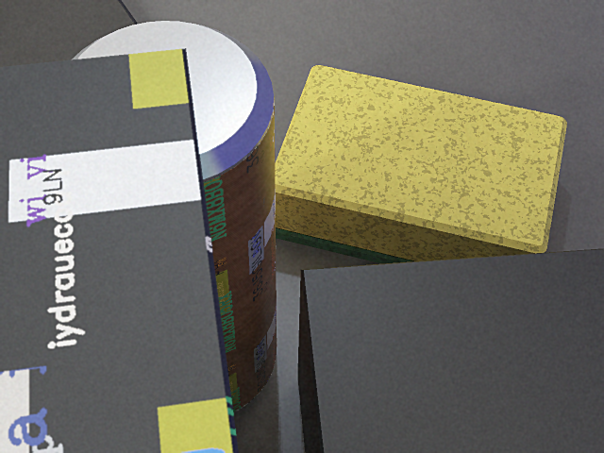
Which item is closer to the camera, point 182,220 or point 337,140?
point 182,220

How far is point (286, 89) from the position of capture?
409mm

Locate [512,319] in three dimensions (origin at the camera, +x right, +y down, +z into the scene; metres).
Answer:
(0.058, 0.026, 0.266)

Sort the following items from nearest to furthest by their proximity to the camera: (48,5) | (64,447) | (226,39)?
(64,447), (226,39), (48,5)

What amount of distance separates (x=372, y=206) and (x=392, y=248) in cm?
2.2

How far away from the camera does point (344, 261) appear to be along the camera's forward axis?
359mm

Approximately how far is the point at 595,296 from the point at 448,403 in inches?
2.16

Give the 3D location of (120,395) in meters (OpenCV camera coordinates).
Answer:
(-0.025, 0.023, 0.132)

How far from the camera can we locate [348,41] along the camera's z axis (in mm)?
426

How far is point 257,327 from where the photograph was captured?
0.943ft

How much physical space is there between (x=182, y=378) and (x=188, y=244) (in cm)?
2.2

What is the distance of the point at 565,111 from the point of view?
40.4 centimetres

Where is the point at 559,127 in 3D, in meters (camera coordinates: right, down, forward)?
(0.095, -0.036, 0.357)

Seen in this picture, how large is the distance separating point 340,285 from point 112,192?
12.8 cm

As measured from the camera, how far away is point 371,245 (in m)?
0.350

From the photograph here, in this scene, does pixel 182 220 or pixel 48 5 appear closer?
pixel 182 220

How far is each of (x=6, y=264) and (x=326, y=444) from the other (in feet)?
0.402

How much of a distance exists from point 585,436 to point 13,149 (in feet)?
0.535

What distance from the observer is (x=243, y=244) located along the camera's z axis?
0.247 m

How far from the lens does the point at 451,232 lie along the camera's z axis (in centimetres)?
33.1

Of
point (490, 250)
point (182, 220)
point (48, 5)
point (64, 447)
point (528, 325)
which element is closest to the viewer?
point (64, 447)

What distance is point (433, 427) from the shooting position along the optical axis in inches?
9.73

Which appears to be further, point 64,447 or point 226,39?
point 226,39
